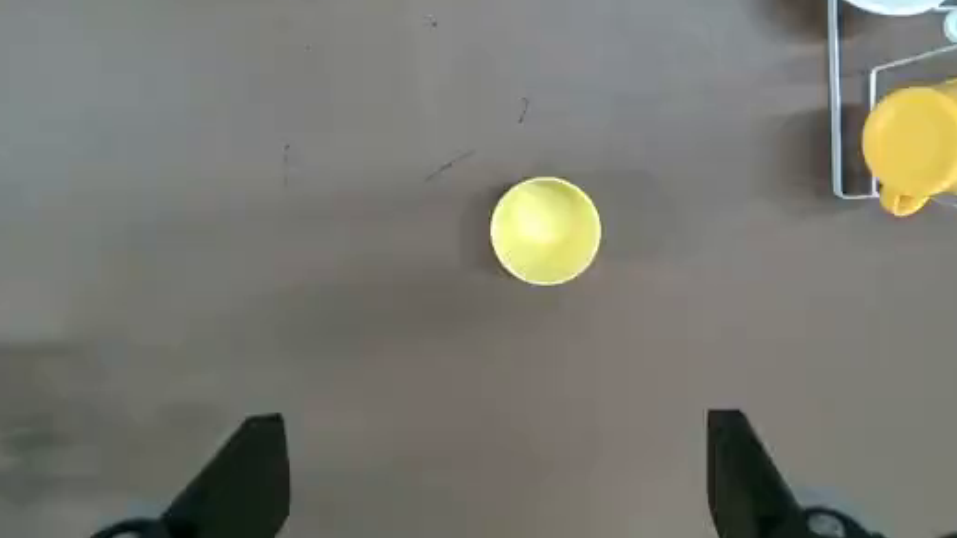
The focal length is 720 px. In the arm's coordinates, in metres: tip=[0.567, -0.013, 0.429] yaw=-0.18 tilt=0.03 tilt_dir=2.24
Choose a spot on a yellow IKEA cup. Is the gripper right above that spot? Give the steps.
Yellow IKEA cup: pixel (956, 135)
Where the gripper would land: (546, 190)
Offset right in the image ≈ 0.238 m
Offset up in the image ≈ 0.046 m
Image right, in the arm's axes = (cos(yaw), sin(yaw)) = (cos(-0.18), sin(-0.18)) = (0.984, -0.179)
Image up, in the arm's axes = (-sin(yaw), cos(yaw)) = (0.179, 0.984)
Move = offset right · image right + offset up · image up = 0.238 · (0.984, -0.179) + 0.046 · (0.179, 0.984) = (0.242, 0.003) m
New position = tip + move = (0.567, -0.013) + (0.242, 0.003) = (0.809, -0.010) m
Distance to move = √(0.242² + 0.003²) = 0.242 m
Lined up (within 0.02 m)? 0.242 ≥ 0.02, so no
